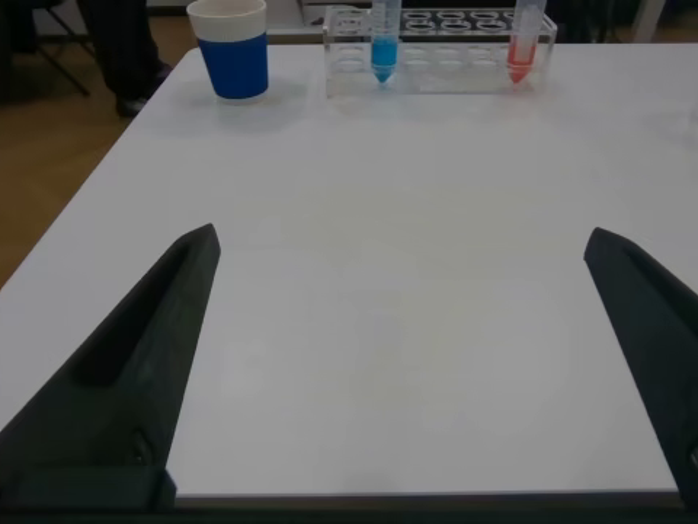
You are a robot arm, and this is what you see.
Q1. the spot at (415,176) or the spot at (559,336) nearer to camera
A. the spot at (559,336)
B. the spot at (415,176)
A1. A.

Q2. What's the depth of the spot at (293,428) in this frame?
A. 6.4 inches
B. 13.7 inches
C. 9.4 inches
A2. C.

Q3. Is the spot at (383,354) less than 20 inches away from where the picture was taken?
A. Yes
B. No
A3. A.

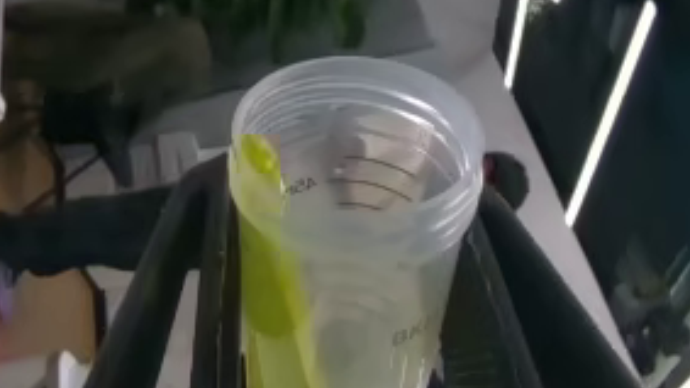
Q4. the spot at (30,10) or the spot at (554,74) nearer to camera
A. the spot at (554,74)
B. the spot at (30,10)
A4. B.

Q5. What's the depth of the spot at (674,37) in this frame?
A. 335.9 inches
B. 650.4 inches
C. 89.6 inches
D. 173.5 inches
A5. D.

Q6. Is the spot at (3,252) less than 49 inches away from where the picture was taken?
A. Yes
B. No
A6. B.

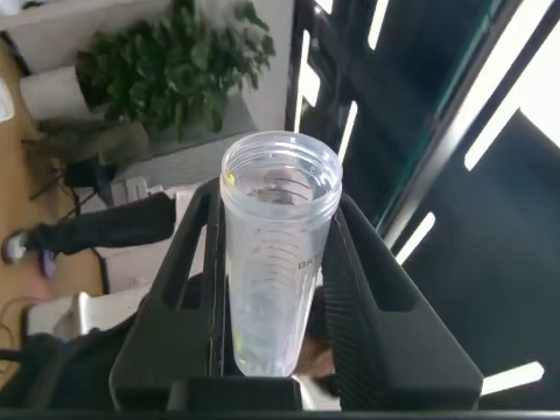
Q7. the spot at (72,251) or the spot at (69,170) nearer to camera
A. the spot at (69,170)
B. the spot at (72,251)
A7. B.

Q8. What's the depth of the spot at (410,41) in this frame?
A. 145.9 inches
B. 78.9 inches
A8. A.

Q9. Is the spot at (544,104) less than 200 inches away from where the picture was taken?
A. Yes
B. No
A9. A.

